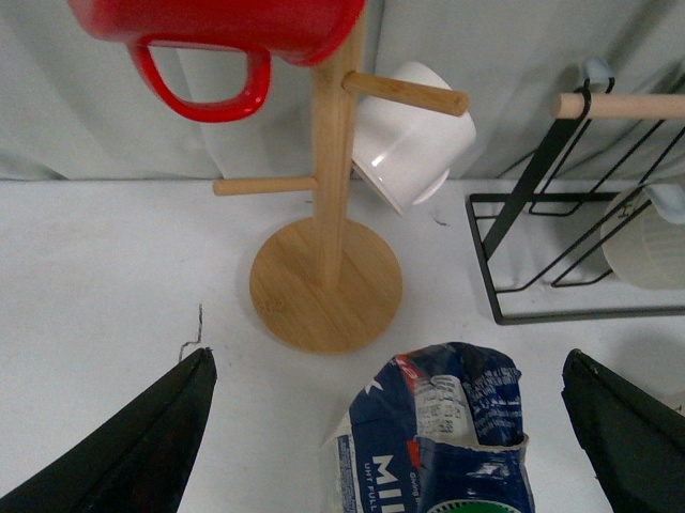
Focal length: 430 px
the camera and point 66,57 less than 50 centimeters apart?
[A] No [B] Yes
[B] Yes
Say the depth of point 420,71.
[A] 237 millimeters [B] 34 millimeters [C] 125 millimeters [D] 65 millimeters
[A] 237 millimeters
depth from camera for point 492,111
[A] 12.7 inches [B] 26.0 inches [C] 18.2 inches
[A] 12.7 inches
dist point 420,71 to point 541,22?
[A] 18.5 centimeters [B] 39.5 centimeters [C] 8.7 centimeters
[C] 8.7 centimeters
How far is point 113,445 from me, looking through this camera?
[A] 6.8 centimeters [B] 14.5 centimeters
[A] 6.8 centimeters
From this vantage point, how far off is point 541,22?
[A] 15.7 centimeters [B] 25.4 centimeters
[B] 25.4 centimeters
